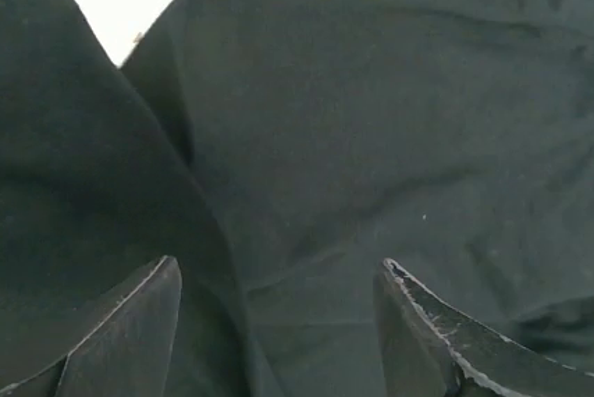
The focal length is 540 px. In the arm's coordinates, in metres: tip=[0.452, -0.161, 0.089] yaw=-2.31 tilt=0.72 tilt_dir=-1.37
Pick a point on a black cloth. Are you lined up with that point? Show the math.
Black cloth: pixel (507, 128)
Going straight down, the gripper lands at: (198, 201)
Offset right in the picture ~ 0.168 m
Offset up in the picture ~ 0.013 m
Picture right, in the arm's axes = (cos(yaw), sin(yaw)) = (cos(-2.31), sin(-2.31)) = (-0.674, -0.739)
Picture up, in the arm's axes = (-sin(yaw), cos(yaw)) = (0.739, -0.674)
Move = offset right * picture right + offset up * picture up = 0.168 * (-0.674, -0.739) + 0.013 * (0.739, -0.674) = (-0.104, -0.133) m
New position = tip + move = (0.452, -0.161) + (-0.104, -0.133) = (0.348, -0.294) m
Length of the move = sqrt((-0.104)**2 + (-0.133)**2) = 0.169 m
Lined up (within 0.02 m)? 0.169 >= 0.02, so no
